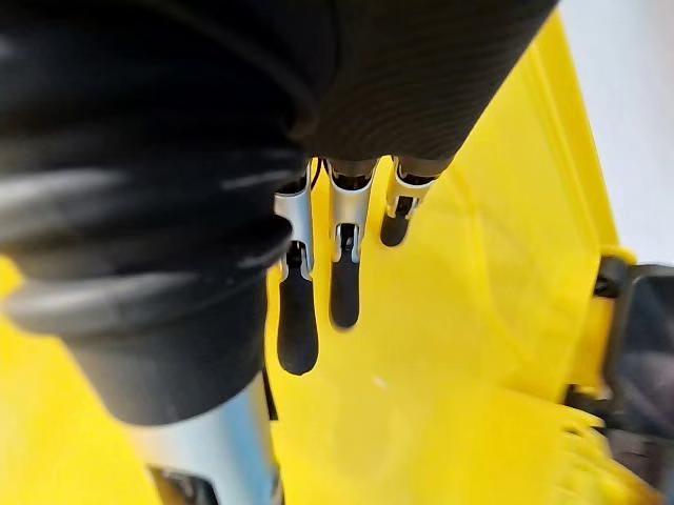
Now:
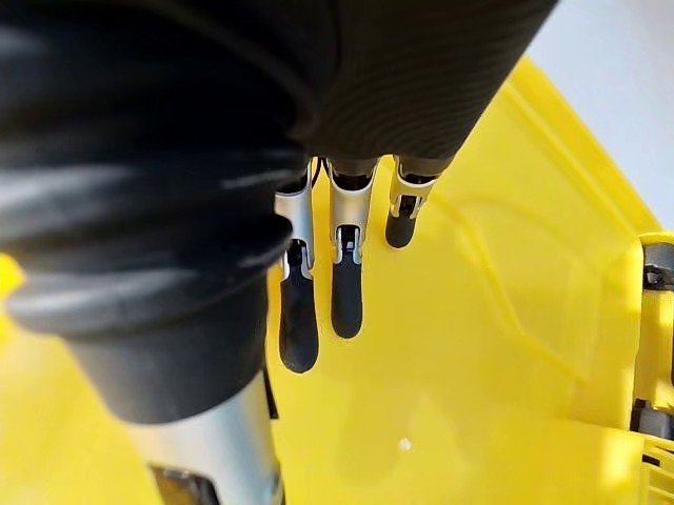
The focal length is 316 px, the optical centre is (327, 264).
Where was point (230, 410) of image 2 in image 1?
on the gripper
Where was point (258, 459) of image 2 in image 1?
on the gripper
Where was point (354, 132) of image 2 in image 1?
on the gripper
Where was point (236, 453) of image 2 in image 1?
on the gripper
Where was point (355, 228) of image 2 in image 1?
on the gripper
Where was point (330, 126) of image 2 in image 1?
on the gripper
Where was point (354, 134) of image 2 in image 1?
on the gripper
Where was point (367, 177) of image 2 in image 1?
on the gripper
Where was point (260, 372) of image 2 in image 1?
on the gripper
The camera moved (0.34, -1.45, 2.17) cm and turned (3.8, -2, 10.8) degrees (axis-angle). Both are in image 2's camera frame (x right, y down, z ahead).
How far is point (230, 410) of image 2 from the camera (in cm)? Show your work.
Match in image 1: it moves with the camera, so can't triangulate
Estimated depth ≈ 5.8 cm
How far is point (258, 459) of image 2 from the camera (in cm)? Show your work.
Match in image 1: it moves with the camera, so can't triangulate
Estimated depth ≈ 6.5 cm
